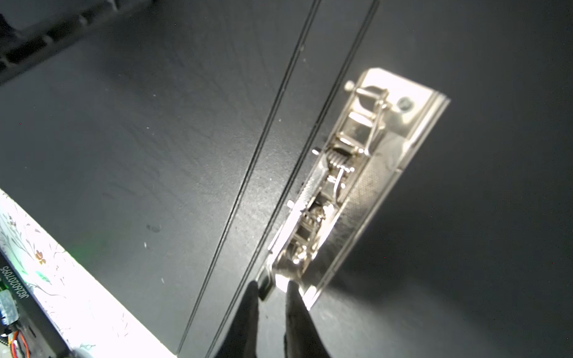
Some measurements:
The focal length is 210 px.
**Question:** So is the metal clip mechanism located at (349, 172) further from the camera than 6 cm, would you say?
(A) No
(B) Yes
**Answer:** (B) Yes

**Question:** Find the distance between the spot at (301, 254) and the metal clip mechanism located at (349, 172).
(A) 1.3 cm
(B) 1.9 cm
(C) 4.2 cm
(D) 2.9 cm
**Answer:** (C) 4.2 cm

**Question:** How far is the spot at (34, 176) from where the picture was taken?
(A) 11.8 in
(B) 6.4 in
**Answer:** (B) 6.4 in

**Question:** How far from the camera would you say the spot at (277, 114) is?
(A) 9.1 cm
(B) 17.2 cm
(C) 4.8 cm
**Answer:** (A) 9.1 cm

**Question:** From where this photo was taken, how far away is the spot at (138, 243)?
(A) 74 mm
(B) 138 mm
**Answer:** (B) 138 mm

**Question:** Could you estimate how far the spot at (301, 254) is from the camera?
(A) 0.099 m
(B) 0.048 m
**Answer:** (A) 0.099 m

